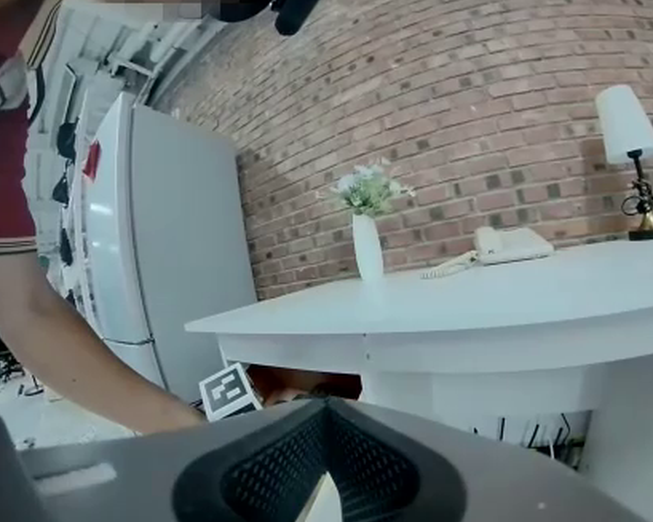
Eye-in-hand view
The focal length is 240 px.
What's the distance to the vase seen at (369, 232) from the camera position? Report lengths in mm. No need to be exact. 674
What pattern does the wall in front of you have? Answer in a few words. Rows of bricks
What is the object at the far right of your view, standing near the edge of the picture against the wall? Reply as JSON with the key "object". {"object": "lamp"}
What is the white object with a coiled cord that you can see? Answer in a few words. A corded telephone
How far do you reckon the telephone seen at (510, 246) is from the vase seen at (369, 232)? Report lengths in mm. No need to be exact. 361
